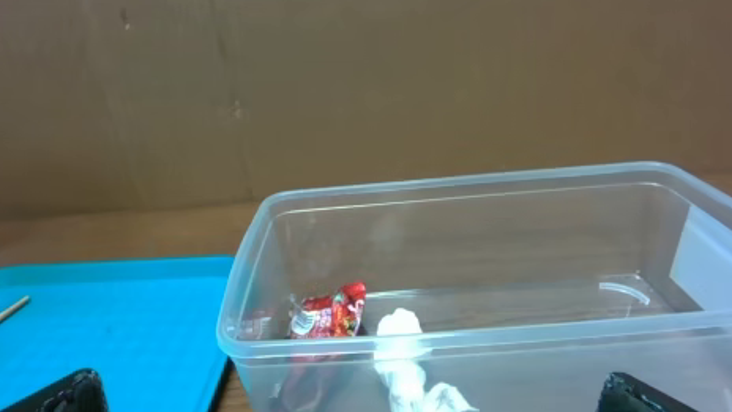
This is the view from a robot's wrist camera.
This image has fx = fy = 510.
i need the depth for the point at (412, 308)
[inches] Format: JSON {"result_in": 16.7}
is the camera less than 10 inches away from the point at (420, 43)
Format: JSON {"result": false}
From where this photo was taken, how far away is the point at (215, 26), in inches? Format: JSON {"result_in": 21.8}
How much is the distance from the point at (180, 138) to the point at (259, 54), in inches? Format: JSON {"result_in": 5.6}
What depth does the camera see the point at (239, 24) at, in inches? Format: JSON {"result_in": 21.8}
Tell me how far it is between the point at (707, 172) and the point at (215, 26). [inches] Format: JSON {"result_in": 23.7}
